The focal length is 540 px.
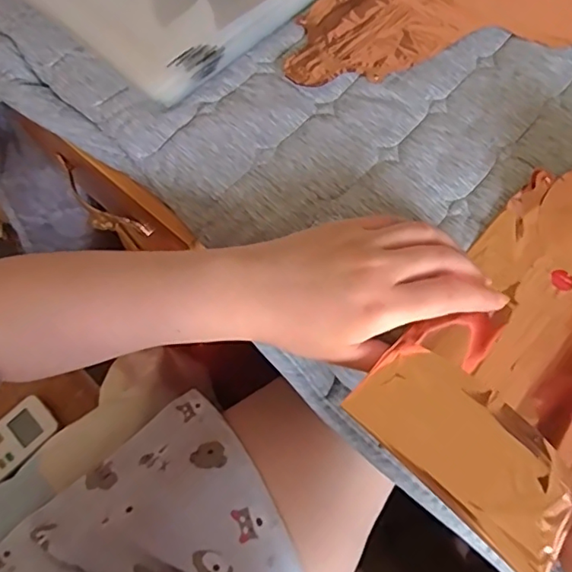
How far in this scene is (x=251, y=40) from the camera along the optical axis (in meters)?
0.437

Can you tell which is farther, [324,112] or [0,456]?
[0,456]

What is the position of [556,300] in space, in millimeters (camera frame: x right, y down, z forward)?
(174, 8, 339)

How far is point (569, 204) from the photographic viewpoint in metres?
0.362

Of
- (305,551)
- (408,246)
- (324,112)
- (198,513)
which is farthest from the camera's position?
(305,551)

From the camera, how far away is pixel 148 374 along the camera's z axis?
63.8cm

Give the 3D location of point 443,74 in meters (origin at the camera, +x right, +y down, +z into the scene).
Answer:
(0.131, -0.176, 0.419)

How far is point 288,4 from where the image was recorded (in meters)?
0.442

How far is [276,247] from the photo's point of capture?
1.108 feet

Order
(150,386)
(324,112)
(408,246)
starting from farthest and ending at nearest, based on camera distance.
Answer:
(150,386)
(324,112)
(408,246)

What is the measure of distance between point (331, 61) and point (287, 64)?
36 millimetres

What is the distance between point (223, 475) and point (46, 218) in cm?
40.4

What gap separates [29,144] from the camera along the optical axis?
632mm

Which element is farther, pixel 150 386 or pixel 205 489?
pixel 150 386

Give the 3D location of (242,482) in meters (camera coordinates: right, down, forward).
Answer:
(-0.035, 0.163, 0.494)

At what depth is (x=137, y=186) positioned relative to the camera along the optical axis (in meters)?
0.432

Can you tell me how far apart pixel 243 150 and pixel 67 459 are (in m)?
0.396

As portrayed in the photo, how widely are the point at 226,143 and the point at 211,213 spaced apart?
0.055 meters

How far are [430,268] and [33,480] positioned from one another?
1.616 feet

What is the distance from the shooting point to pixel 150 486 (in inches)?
20.43

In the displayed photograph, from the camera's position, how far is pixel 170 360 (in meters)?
0.716

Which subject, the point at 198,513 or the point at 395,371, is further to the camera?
the point at 198,513

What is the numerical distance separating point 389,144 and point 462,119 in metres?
0.064
